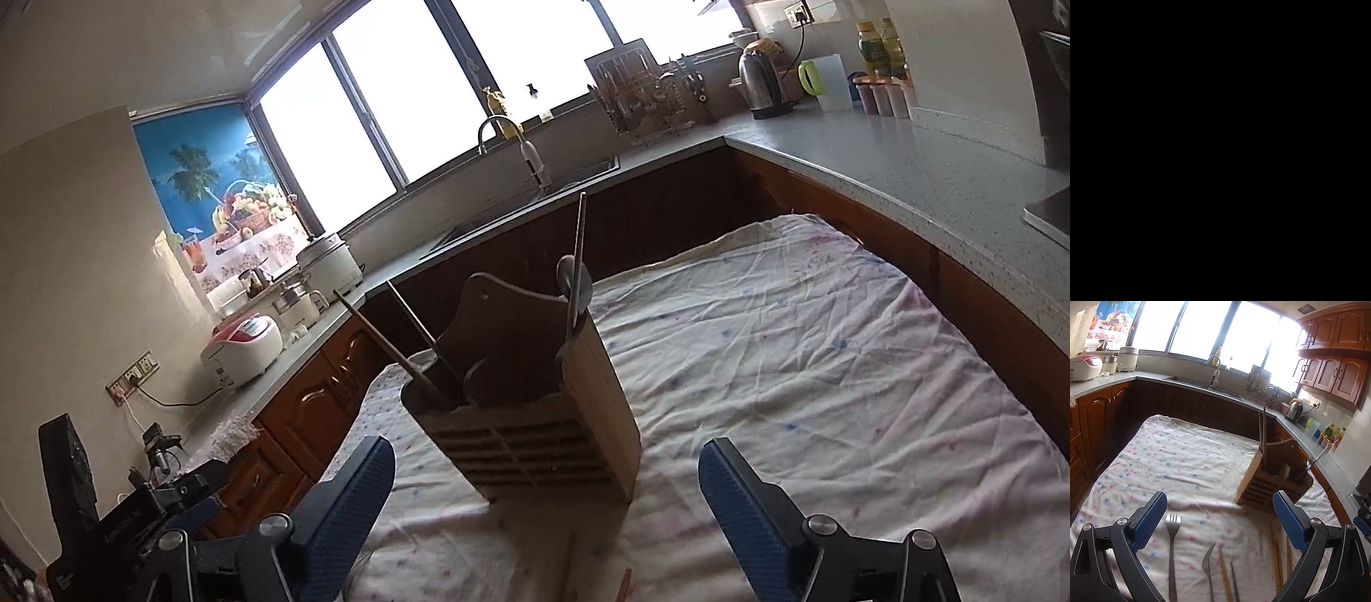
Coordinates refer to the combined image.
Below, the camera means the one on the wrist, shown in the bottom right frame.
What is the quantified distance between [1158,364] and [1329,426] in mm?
2109

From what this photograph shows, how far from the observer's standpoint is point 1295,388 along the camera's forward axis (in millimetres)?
1787

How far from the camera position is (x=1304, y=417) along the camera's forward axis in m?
1.570

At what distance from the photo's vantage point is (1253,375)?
1427mm

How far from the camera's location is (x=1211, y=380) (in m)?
1.626

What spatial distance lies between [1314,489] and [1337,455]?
22.93 inches

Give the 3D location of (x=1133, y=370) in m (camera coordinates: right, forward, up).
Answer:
(-1.031, 1.275, 0.969)

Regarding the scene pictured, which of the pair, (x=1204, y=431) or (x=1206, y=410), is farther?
(x=1206, y=410)

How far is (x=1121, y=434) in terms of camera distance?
1161 mm

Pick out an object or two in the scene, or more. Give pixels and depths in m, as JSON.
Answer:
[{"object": "grey counter", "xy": [1109, 380], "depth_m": 0.762}]

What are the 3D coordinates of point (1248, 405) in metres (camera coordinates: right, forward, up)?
(0.251, 1.237, 0.419)

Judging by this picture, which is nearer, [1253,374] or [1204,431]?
[1204,431]

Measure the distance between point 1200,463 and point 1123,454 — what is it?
0.743 ft

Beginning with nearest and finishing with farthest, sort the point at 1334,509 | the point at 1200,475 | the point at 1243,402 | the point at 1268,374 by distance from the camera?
1. the point at 1200,475
2. the point at 1334,509
3. the point at 1243,402
4. the point at 1268,374

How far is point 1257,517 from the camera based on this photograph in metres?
0.313

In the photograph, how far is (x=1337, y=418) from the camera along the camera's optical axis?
3.437 feet

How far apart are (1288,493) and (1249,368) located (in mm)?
1861

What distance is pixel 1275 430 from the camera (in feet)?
4.056
